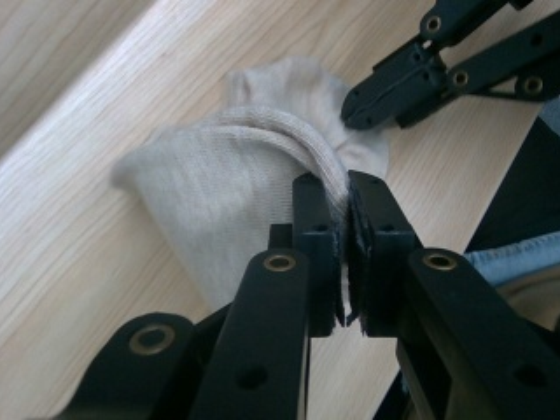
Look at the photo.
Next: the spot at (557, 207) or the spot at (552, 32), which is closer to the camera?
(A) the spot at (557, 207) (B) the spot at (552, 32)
(B)
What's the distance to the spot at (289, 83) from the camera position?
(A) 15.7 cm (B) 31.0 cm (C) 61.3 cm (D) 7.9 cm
(A)
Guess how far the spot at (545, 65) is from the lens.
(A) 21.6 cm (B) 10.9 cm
(B)
